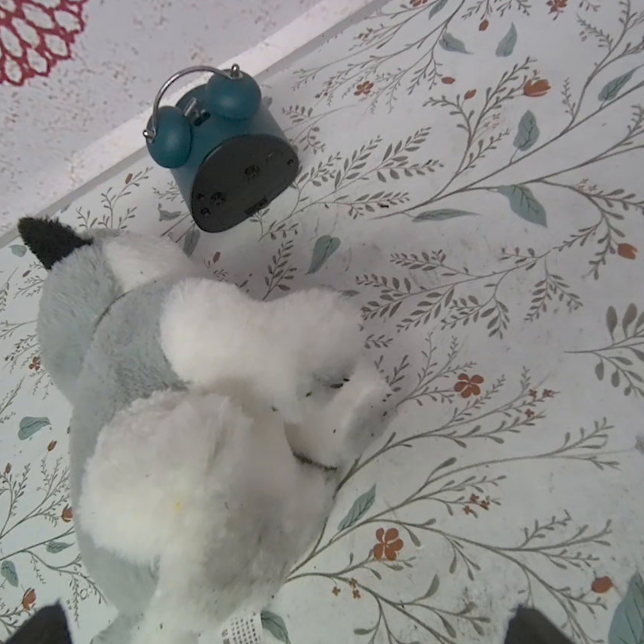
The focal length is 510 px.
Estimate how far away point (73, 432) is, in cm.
24.1
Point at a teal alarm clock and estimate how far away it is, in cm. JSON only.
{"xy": [216, 140], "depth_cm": 32.7}
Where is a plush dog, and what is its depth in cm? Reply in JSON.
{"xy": [276, 399], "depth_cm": 20.5}
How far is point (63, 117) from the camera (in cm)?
49.4
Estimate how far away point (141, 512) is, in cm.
18.7
